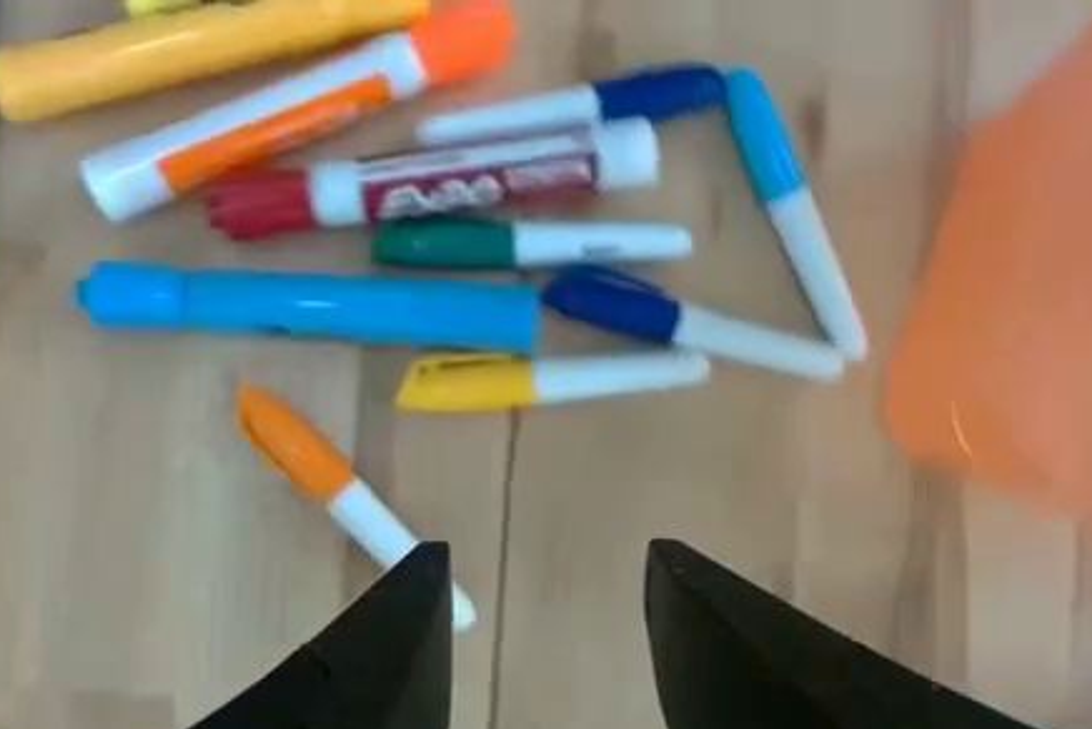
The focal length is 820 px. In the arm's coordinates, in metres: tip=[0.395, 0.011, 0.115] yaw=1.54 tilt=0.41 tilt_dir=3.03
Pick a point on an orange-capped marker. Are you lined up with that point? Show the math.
Orange-capped marker: at (349, 502)
Where the gripper would land: (511, 535)
Gap right in the image ≈ -0.044 m
Gap up in the image ≈ 0.010 m
Image right, in the arm's axes = (cos(yaw), sin(yaw)) = (cos(1.54), sin(1.54)) = (0.031, 1.000)
Image up, in the arm's axes = (-sin(yaw), cos(yaw)) = (-1.000, 0.031)
Move = gap right · image right + gap up · image up = -0.044 · (0.031, 1.000) + 0.010 · (-1.000, 0.031) = (-0.011, -0.044) m
Goal = tip + move = (0.395, 0.011) + (-0.011, -0.044) = (0.384, -0.033) m
Length of the move = √((-0.011)² + (-0.044)²) = 0.045 m
Lined up (within 0.02 m)? 0.045 ≥ 0.02, so no
